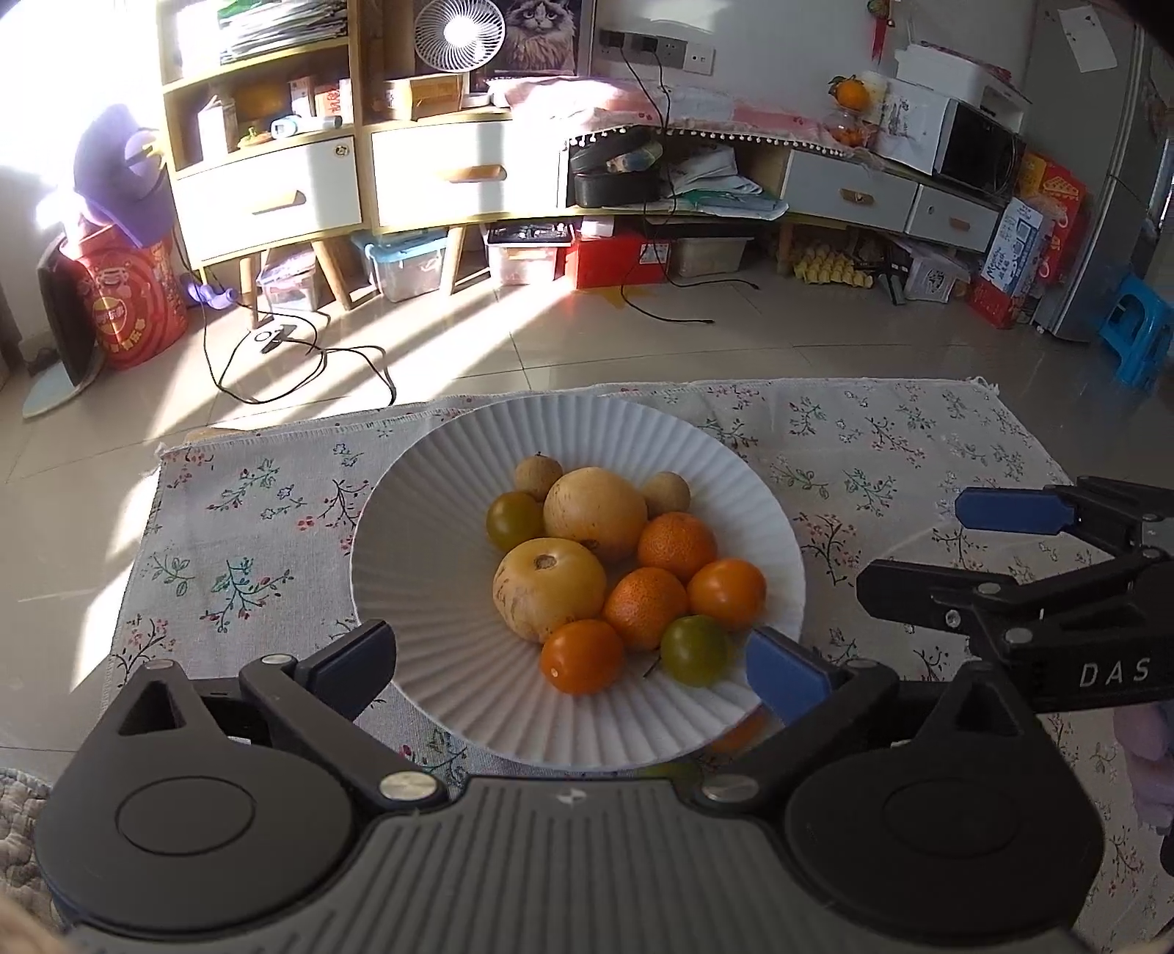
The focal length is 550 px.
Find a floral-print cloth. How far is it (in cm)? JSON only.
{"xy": [242, 568], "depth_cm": 26.0}
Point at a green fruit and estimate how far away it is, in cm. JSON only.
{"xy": [695, 643], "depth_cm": 20.3}
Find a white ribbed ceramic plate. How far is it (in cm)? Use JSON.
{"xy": [425, 561], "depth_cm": 24.9}
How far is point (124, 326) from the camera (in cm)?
85.7
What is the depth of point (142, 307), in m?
0.866
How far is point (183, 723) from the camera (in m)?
0.064
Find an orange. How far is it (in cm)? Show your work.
Location: (646, 601)
Endpoints: (620, 636), (672, 574)
Size in pixels = √((672 - 620)² + (636 - 574)²) = 81 px
True size ≈ 3.4 cm
Distance = focal length × true size / size in pixels = 550 × 3.4 / 81 = 23.1 cm
